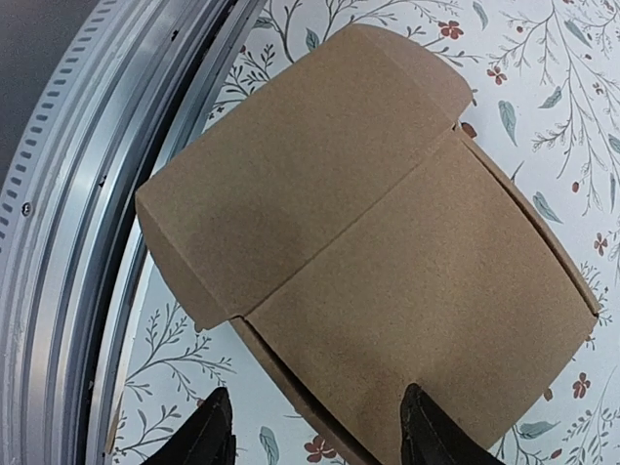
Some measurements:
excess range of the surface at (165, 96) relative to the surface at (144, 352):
30 mm.
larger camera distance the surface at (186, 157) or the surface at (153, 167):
The surface at (153, 167).
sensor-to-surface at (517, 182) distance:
171 mm.
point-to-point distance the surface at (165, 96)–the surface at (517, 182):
232 mm.
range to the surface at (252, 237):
109 mm.
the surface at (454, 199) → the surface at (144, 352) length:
178 mm.
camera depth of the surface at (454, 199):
109 mm.
